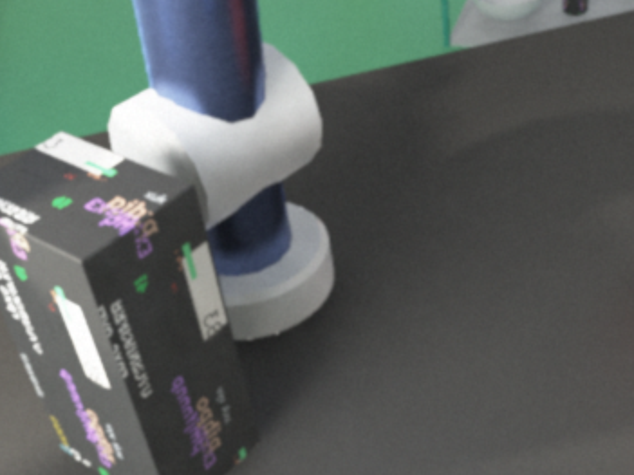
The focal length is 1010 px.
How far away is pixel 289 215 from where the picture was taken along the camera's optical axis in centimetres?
65.0

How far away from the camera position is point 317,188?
733 mm

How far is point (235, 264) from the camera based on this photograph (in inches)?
23.67

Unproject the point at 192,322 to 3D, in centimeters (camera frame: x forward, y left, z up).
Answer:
(47.1, 5.8, -3.9)

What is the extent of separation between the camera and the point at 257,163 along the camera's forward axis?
556 millimetres

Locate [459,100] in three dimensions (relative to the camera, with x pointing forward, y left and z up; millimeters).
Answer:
(809, -115, 110)

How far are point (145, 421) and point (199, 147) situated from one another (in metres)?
0.148

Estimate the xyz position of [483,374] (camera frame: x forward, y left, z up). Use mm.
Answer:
(562, -94, -78)

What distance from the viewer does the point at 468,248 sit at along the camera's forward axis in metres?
0.655

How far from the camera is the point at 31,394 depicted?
1.968ft

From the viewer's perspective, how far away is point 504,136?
2.486 ft

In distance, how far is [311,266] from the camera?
1.993 feet

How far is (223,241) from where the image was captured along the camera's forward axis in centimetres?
59.2
